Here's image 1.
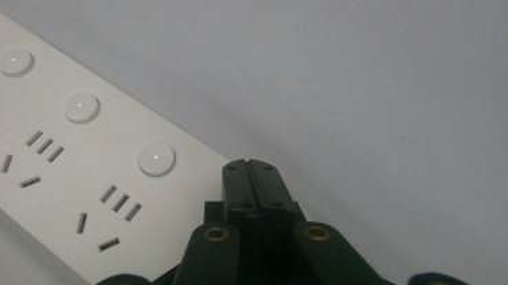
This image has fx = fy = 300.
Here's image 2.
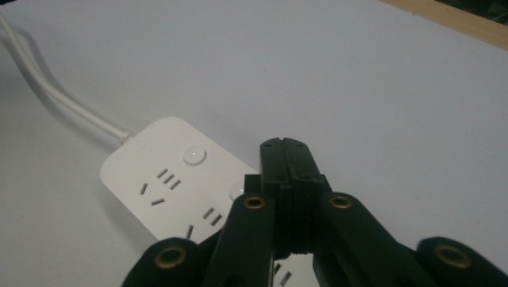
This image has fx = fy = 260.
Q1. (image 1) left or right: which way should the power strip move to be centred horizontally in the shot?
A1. Right

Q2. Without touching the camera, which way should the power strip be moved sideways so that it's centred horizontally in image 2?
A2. Right

